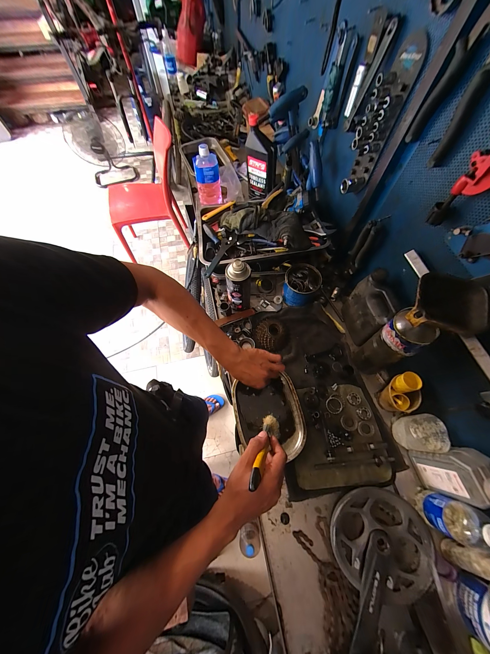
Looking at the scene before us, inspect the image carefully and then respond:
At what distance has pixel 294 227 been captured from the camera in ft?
1.998

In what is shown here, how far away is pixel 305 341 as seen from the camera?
644 millimetres

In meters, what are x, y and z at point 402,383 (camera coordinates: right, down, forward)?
(0.345, 0.124, 0.489)

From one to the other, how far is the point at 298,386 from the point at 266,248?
1.369 ft

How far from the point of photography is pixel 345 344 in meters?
0.628

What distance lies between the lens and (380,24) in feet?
1.352

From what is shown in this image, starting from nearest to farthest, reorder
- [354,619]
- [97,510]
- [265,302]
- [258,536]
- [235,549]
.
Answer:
[97,510] → [354,619] → [265,302] → [258,536] → [235,549]

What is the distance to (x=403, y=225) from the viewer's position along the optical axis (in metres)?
0.477

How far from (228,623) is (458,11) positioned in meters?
1.727

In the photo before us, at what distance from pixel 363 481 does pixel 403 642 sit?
23.9 cm

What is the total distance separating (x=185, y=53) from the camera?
1505 mm

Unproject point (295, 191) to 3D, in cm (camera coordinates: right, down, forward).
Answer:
(16.7, -44.7, 73.5)

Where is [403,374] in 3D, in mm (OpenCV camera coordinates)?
(351, 106, 494)

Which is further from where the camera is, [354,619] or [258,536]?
[258,536]

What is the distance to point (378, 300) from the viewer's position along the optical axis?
515 millimetres

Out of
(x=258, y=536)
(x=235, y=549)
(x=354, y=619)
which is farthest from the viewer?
(x=235, y=549)

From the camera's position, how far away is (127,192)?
167.0cm

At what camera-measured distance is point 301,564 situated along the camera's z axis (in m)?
0.436

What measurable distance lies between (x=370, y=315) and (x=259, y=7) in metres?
1.262

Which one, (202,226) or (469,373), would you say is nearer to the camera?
(469,373)

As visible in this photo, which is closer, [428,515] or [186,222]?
[428,515]

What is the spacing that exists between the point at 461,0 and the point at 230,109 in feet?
3.954

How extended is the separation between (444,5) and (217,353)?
637mm
